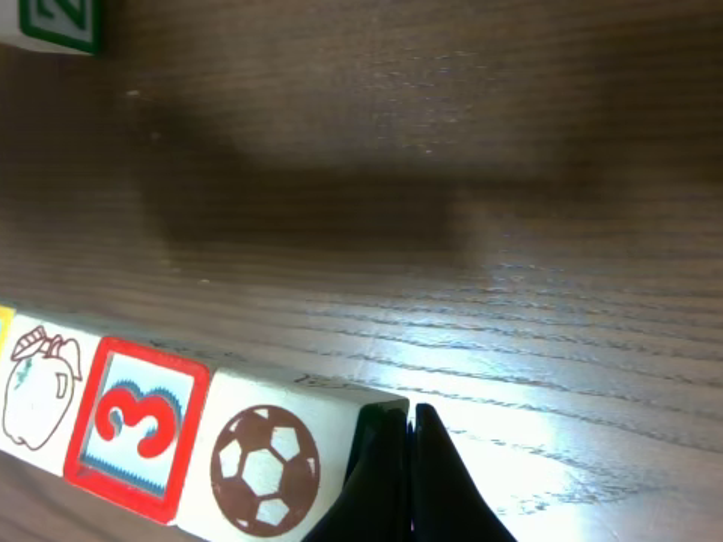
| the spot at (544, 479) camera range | 15cm |
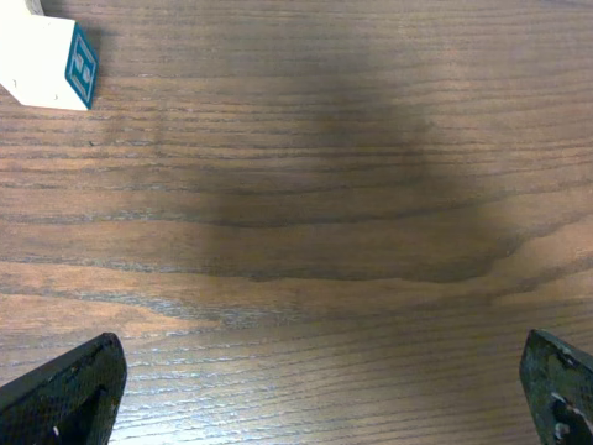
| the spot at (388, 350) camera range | 19cm |
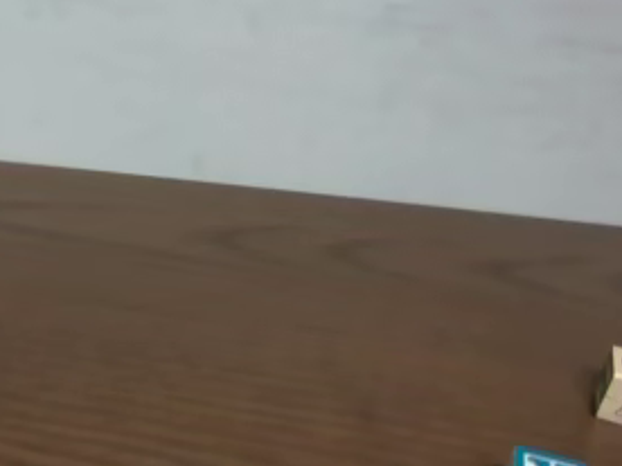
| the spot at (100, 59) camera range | 56cm |
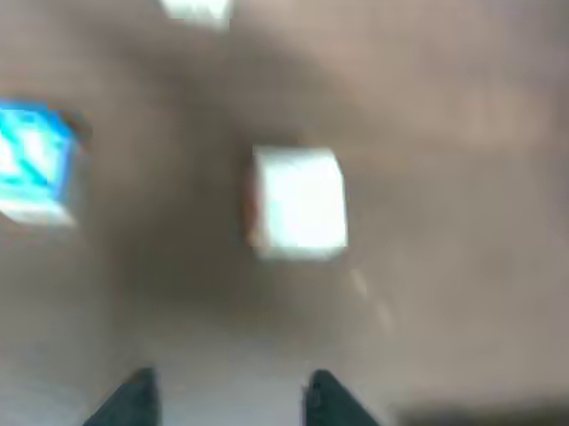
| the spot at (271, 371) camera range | 17cm |
